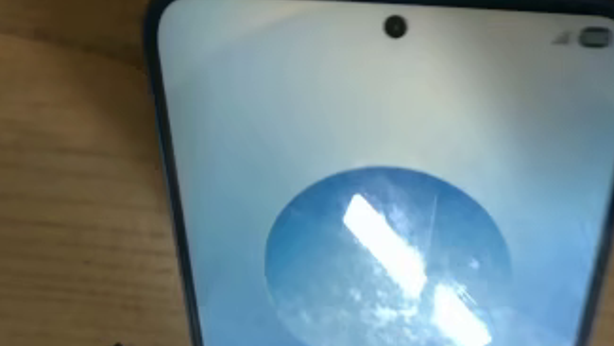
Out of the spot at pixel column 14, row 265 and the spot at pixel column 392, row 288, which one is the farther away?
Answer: spot at pixel column 14, row 265
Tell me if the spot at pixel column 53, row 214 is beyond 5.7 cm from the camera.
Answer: Yep.
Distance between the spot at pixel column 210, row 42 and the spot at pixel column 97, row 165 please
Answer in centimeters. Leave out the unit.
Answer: 3.6
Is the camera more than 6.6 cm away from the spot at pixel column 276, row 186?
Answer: Yep.
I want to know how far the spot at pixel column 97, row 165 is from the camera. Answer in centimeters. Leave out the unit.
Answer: 11.7
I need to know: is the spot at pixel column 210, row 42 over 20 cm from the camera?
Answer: Nope.
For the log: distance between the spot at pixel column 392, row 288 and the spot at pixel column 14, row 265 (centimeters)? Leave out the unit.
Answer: 7.7
